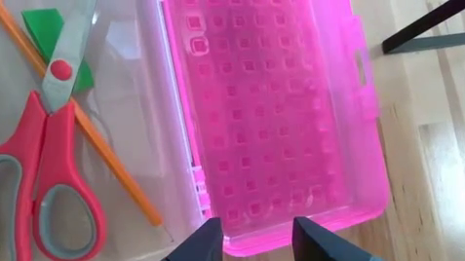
With y pointing up, when moving the mouse from the scissors seen at [36, 150] to the green eraser seen at [43, 19], is the vertical offset negative or positive?
1) negative
2) positive
Answer: 2
After a vertical flip (top swapped with bottom), which half of the image would the green eraser seen at [43, 19] be in, left or right?
1) right
2) left
Answer: 2
If the scissors seen at [36, 150] slid a bit leftward in the camera's view, would the room between it and the gripper become smaller or larger?
1) larger
2) smaller
Answer: 1
